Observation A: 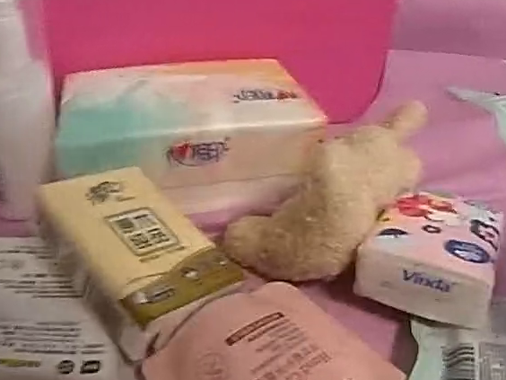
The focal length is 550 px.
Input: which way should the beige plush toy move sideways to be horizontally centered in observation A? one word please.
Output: left
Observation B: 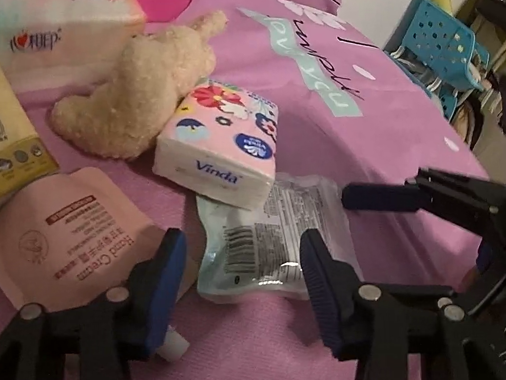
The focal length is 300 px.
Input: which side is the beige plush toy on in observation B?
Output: left
